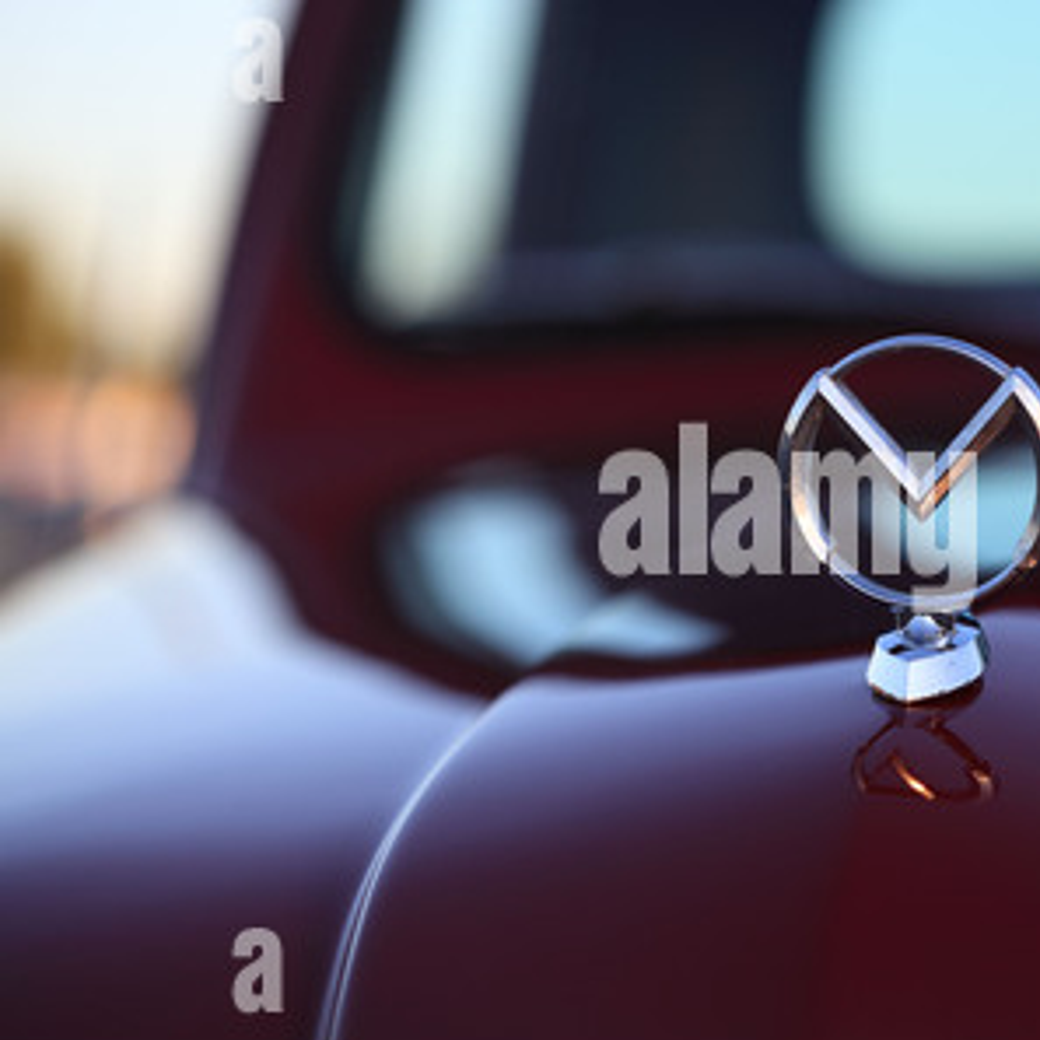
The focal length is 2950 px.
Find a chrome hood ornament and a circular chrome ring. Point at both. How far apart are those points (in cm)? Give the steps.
Chrome hood ornament: at (922, 491), depth ≈ 67.5 cm
Circular chrome ring: at (1013, 397), depth ≈ 66.7 cm
Difference in the image plane ≈ 2.9 cm
Depth difference = 67.5 - 66.7 = 0.8 cm
Straight-line distance = √(difference in the image plane² + depth difference²) = √(2.9² + 0.8²) = 3.0 cm
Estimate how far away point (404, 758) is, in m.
0.73
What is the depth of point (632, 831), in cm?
65.8
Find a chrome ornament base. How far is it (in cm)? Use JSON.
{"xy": [929, 660], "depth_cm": 68.2}
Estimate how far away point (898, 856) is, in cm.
63.6
